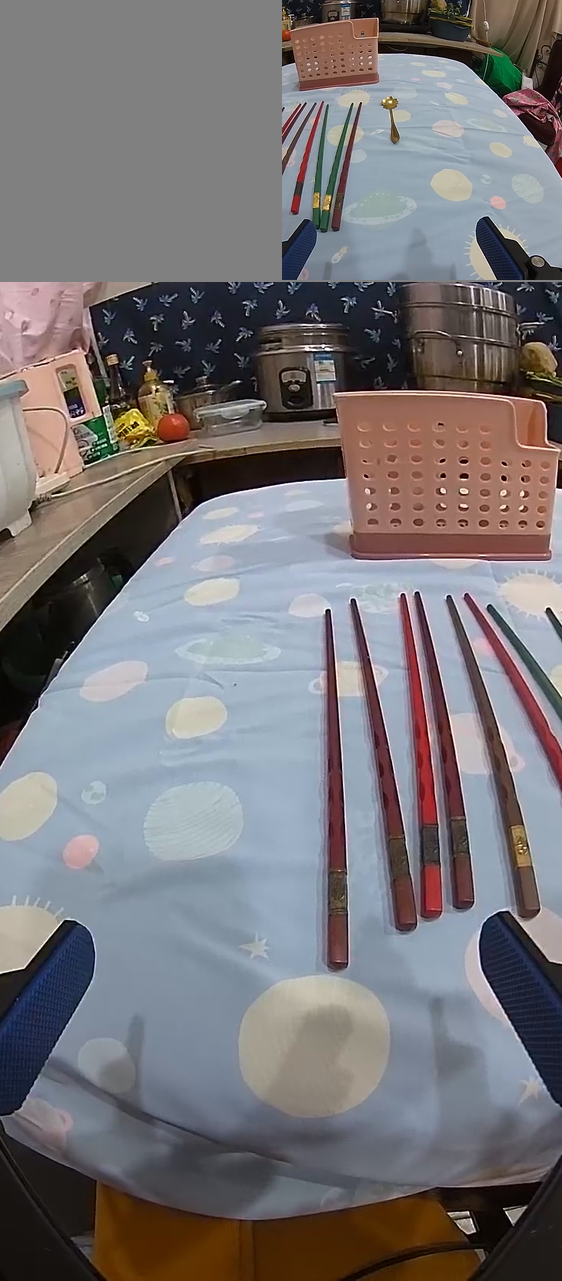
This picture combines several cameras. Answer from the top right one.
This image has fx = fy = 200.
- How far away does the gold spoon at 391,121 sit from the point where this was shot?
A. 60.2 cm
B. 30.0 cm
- B
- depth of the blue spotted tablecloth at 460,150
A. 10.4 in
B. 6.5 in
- A
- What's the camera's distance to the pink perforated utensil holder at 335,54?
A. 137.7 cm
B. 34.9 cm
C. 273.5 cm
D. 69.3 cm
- B
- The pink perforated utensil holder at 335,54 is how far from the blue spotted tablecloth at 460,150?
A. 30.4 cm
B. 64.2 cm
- A
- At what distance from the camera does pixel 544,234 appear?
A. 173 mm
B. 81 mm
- A
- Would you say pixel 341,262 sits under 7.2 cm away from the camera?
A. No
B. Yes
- A
